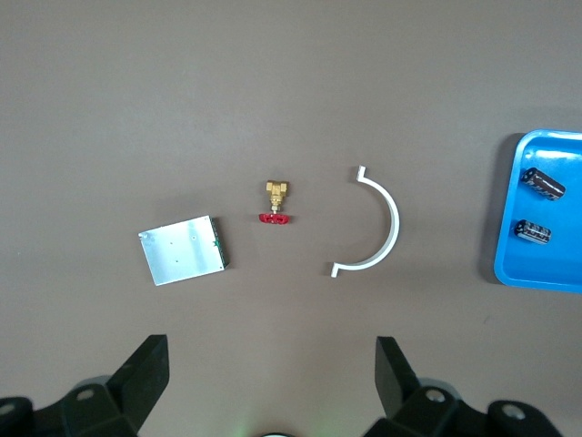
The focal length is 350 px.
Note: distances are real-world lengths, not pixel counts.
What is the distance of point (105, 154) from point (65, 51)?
183 mm

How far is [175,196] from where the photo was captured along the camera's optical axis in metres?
0.632

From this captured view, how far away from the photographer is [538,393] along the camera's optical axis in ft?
2.174

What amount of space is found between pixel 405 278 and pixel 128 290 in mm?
516

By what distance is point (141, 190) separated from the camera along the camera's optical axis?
63.3 centimetres

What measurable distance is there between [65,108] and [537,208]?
84.7 centimetres

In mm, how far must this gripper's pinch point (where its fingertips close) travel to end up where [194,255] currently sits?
473

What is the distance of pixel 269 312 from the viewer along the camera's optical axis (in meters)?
0.659

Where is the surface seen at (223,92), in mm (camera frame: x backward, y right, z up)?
(-601, -121, 222)

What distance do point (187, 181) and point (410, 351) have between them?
51.7 centimetres

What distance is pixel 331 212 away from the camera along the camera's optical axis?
2.051ft

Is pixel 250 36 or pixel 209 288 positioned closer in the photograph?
pixel 250 36

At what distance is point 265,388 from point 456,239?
45.6cm

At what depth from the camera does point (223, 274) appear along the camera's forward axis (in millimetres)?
651

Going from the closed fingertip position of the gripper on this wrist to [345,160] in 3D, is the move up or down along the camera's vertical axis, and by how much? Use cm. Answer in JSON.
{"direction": "up", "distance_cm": 16.9}

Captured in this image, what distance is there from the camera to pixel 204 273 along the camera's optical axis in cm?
61.3

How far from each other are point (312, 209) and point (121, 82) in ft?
1.306

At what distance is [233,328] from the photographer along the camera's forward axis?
667 millimetres

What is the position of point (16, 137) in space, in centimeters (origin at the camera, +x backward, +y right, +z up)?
(-62.6, -49.7, 15.1)

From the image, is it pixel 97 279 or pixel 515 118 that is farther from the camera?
pixel 97 279

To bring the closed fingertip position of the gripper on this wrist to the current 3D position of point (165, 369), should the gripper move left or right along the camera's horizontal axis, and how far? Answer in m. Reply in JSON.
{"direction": "left", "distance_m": 0.045}

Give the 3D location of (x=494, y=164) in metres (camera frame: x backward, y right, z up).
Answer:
(-0.601, 0.344, 0.100)

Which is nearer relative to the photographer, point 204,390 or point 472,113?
point 472,113

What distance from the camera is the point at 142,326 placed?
0.673 metres

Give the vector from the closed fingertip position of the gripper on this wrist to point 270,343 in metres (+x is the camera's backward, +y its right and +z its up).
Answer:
(-0.504, -0.034, -0.168)
